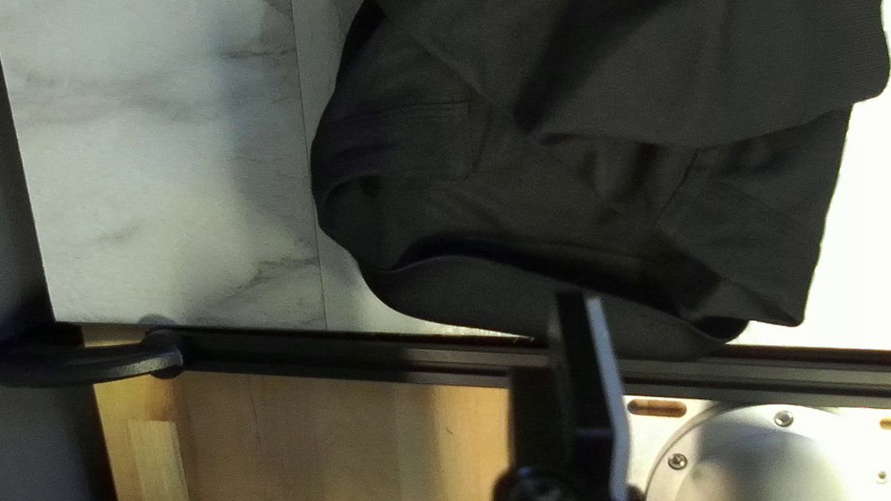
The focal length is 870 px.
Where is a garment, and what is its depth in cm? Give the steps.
Location: (610, 65)
Opposite edges: (323, 117), (847, 117)
Apparent size = 847 − 323 = 524 px
Physical size ≈ 21.1 cm
Distance from the camera = focal length × physical size / apparent size = 870 × 21.1 / 524 = 35.0 cm
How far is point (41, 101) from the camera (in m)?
0.436
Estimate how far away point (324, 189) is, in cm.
33.5
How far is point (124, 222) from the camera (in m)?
0.453
